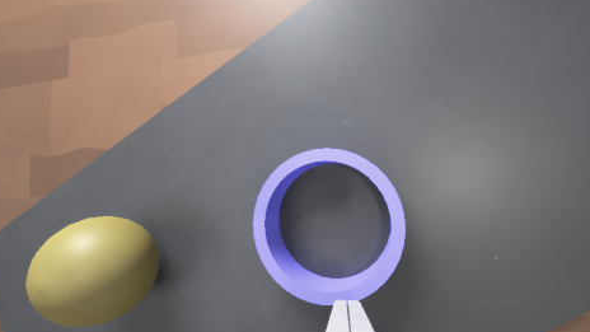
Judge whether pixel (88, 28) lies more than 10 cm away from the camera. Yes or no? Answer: yes
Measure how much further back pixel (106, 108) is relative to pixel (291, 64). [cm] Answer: 5.0 cm
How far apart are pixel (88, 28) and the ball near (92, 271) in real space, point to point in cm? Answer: 20.7 cm
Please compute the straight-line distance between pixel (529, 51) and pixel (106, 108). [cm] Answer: 31.1 cm
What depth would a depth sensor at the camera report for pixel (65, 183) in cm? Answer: 26.5 cm
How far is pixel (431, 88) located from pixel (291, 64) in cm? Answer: 9.7 cm
